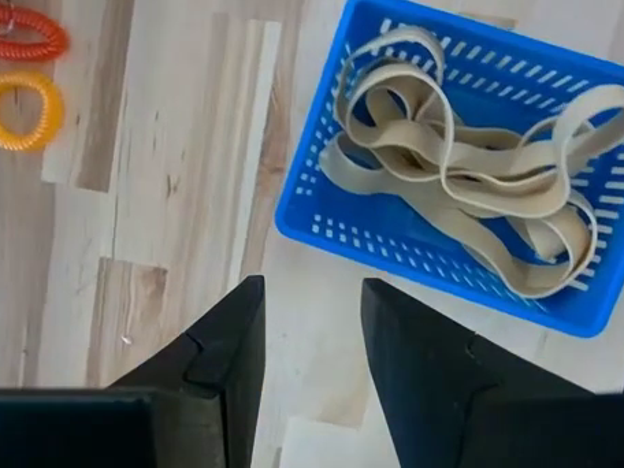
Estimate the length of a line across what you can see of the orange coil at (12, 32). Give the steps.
Physical span ≈ 3.0 cm
Edge pixels: (7, 59), (17, 8)
Span in the image = √((17 − 7)² + (59 − 8)²) = 52 px
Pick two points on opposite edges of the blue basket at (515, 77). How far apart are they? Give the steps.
Physical span ≈ 11.3 cm
Edge pixels: (443, 290), (529, 38)
Span in the image = √((529 − 443)² + (290 − 38)²) = 266 px
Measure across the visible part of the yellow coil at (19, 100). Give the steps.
Physical span ≈ 4.7 cm
Edge pixels: (19, 71), (19, 149)
Span in the image = 149 − 71 = 78 px
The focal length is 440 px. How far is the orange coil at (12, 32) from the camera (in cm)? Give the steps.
Depth = focal length × physical span ÷ span in the image = 440 × 3.0 ÷ 52 = 25.4 cm
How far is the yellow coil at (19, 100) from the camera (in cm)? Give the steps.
Depth = focal length × physical span ÷ span in the image = 440 × 4.7 ÷ 78 = 26.5 cm
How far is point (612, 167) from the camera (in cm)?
20.9
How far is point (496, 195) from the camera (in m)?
0.206
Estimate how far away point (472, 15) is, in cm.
24.0
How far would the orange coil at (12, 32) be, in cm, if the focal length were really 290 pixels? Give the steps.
Depth = focal length × physical span ÷ span in the image = 290 × 3.0 ÷ 52 = 16.7 cm
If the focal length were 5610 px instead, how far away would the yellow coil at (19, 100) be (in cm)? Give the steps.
Depth = focal length × physical span ÷ span in the image = 5610 × 4.7 ÷ 78 = 338.0 cm
